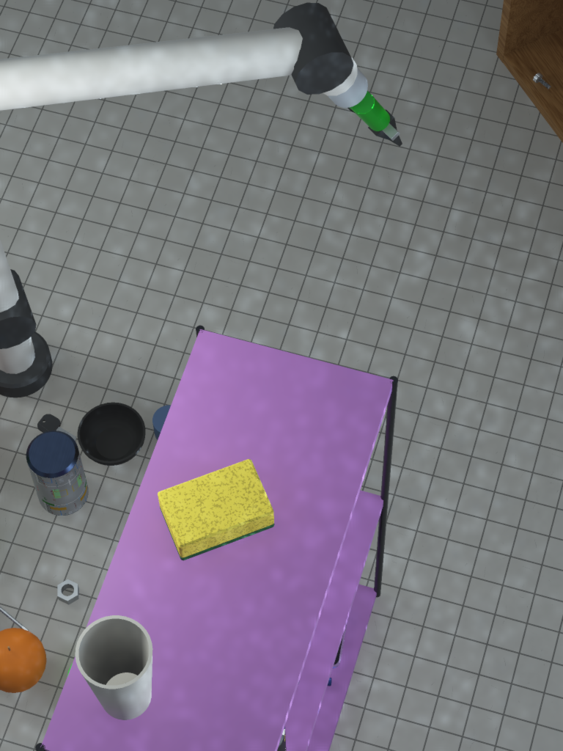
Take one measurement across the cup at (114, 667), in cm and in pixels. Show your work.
Real span ≈ 6.3 cm
Endpoints: (78, 667), (152, 667)
Apparent span = 152 − 78 = 74 px
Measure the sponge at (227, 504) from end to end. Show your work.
Real span ≈ 9.8 cm
Endpoints: (167, 527), (264, 491)
Apparent span = √((264 − 167)² + (527 − 491)²) = 103 px
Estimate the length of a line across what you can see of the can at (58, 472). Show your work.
Real span ≈ 6.5 cm
Endpoints: (32, 479), (82, 466)
Apparent span = √((82 − 32)² + (479 − 466)²) = 52 px
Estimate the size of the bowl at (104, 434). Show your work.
Real span ≈ 8.7 cm
Endpoints: (78, 434), (144, 434)
Apparent span = 144 − 78 = 66 px
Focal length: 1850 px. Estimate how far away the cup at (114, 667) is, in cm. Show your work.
Depth = focal length × real span / apparent span = 1850 × 6.3 / 74 = 157.5 cm
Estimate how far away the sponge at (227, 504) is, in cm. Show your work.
Depth = focal length × real span / apparent span = 1850 × 9.8 / 103 = 176.0 cm
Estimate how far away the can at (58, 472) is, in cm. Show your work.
Depth = focal length × real span / apparent span = 1850 × 6.5 / 52 = 231.2 cm
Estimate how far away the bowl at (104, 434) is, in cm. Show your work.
Depth = focal length × real span / apparent span = 1850 × 8.7 / 66 = 243.9 cm
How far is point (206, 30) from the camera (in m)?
2.779
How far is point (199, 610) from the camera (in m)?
1.727
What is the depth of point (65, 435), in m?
2.319
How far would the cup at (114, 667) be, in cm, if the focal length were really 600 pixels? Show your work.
Depth = focal length × real span / apparent span = 600 × 6.3 / 74 = 51.1 cm
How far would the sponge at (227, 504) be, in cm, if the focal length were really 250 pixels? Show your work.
Depth = focal length × real span / apparent span = 250 × 9.8 / 103 = 23.8 cm
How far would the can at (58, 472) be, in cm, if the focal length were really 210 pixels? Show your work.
Depth = focal length × real span / apparent span = 210 × 6.5 / 52 = 26.2 cm
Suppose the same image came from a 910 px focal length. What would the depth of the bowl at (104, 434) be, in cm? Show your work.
Depth = focal length × real span / apparent span = 910 × 8.7 / 66 = 120.0 cm
